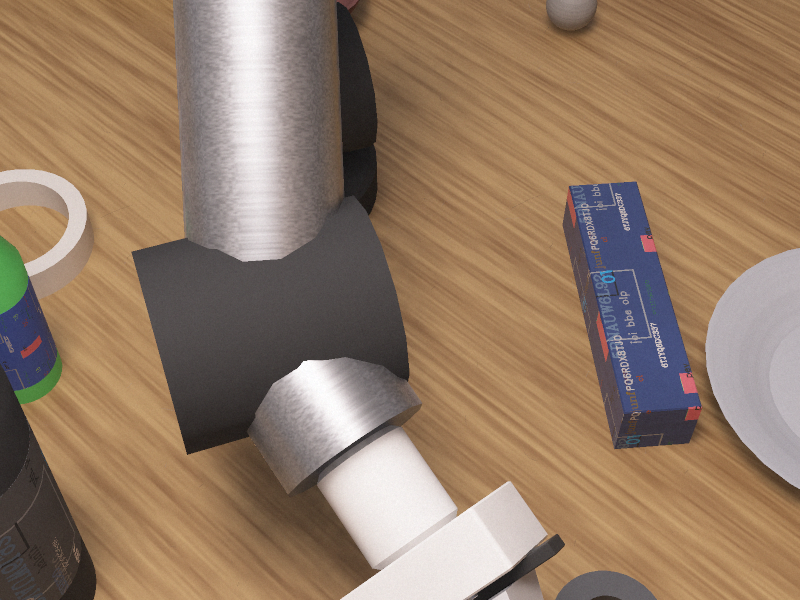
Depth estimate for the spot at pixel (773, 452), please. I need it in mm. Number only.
685

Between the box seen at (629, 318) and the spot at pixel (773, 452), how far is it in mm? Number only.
113

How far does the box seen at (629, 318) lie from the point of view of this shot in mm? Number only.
717

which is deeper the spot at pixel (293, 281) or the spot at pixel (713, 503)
spot at pixel (713, 503)

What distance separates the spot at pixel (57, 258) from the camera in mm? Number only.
767

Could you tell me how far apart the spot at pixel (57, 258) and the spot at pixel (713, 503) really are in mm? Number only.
434

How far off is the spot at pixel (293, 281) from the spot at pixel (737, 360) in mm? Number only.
345

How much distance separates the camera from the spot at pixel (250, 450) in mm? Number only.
707

